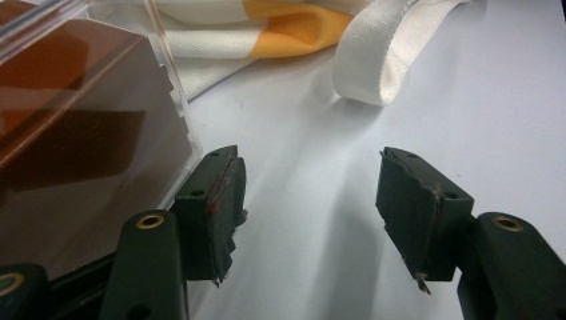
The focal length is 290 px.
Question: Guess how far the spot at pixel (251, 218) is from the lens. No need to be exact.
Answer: It's about 11 cm away.

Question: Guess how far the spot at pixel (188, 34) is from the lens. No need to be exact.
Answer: It's about 13 cm away.

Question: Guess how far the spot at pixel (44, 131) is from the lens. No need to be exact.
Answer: It's about 6 cm away.

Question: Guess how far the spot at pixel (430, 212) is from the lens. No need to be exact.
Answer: It's about 7 cm away.

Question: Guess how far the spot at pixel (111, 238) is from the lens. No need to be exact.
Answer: It's about 8 cm away.

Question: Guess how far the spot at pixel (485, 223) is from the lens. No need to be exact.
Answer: It's about 6 cm away.

